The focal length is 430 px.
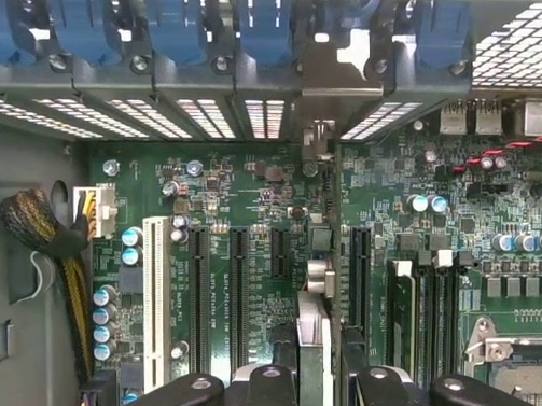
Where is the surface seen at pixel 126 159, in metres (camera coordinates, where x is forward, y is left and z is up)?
(0.216, 0.072, 0.022)

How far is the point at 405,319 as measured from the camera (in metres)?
0.19

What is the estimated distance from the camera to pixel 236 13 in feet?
0.32

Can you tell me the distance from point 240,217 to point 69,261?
8.1cm

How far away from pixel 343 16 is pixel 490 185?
145 mm

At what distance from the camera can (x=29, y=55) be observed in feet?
0.34

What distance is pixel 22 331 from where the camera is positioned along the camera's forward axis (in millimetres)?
172

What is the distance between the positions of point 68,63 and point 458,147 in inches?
7.19

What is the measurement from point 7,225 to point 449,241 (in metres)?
0.20

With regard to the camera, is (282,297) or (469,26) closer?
(469,26)

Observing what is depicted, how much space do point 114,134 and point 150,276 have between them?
2.68 inches

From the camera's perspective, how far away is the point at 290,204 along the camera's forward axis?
21.7 centimetres

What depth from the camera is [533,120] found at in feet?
0.62

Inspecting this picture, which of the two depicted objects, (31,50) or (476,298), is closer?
(31,50)

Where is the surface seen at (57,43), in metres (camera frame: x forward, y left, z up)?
(0.105, 0.052, 0.039)

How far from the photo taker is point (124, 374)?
214 mm

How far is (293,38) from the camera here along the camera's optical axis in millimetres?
106

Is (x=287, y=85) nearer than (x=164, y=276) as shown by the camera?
Yes

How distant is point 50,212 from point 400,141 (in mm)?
162

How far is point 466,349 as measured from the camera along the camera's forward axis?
217 mm

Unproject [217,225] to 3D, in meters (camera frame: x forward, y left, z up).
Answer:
(0.217, 0.027, -0.011)
